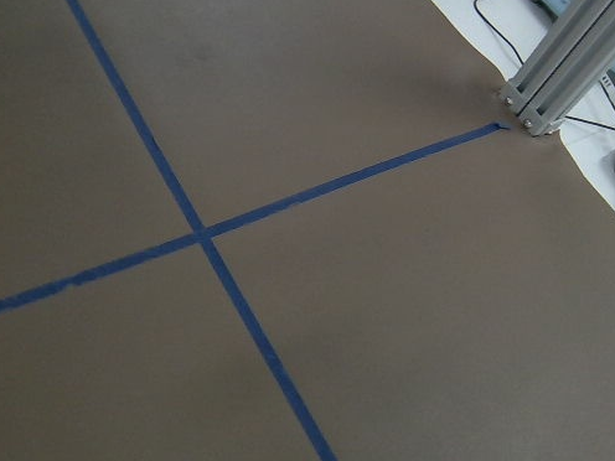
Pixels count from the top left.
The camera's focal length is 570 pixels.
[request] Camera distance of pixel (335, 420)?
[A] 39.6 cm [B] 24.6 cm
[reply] [A] 39.6 cm
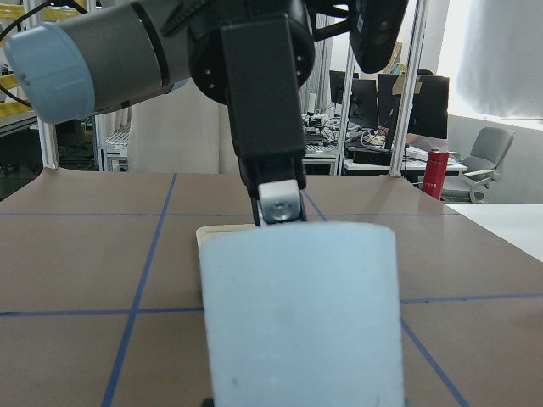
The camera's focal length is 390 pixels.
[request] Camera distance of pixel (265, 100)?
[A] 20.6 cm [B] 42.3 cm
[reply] [A] 20.6 cm
